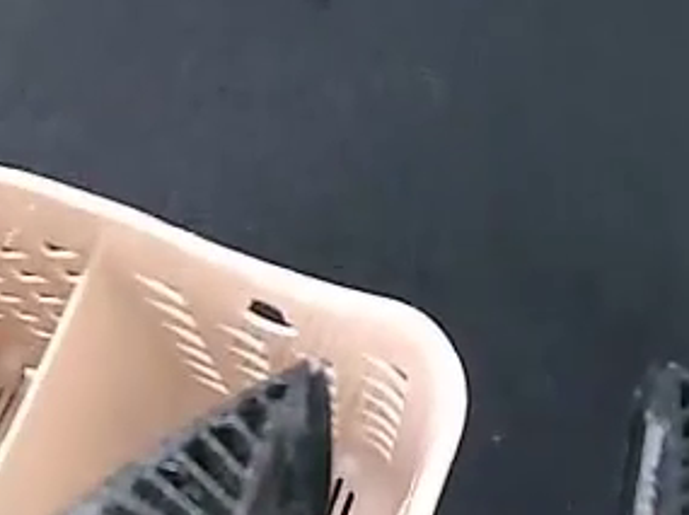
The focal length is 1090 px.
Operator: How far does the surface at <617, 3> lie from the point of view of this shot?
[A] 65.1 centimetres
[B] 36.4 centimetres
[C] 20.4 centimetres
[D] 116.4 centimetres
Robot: [B] 36.4 centimetres
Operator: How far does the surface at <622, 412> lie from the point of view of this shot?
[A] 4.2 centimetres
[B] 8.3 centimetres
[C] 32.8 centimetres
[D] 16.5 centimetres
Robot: [C] 32.8 centimetres
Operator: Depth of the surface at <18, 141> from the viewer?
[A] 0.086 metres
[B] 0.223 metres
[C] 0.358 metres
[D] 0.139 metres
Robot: [C] 0.358 metres
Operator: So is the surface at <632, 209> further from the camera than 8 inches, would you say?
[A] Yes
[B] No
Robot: [A] Yes
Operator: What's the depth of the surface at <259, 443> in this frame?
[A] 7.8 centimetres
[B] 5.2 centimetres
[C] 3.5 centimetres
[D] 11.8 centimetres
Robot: [D] 11.8 centimetres
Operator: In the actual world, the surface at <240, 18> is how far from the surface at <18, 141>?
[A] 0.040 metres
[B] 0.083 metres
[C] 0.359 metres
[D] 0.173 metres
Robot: [B] 0.083 metres
